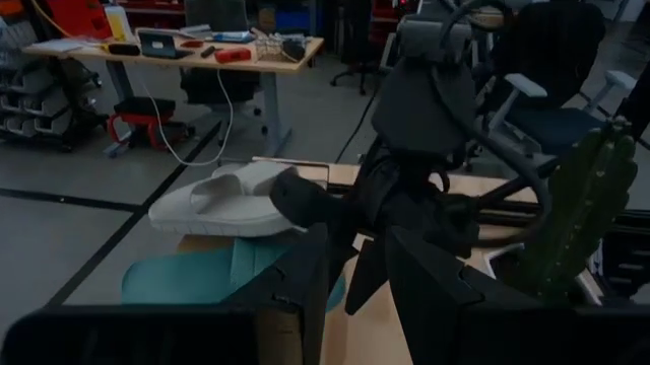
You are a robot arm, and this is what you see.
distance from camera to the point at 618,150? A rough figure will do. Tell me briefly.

About 31 centimeters from the camera.

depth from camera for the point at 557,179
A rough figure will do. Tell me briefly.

Looks like 36 centimeters.

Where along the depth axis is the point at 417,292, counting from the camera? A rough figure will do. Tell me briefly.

Close to 8 centimeters.

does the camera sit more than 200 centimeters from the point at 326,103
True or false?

True

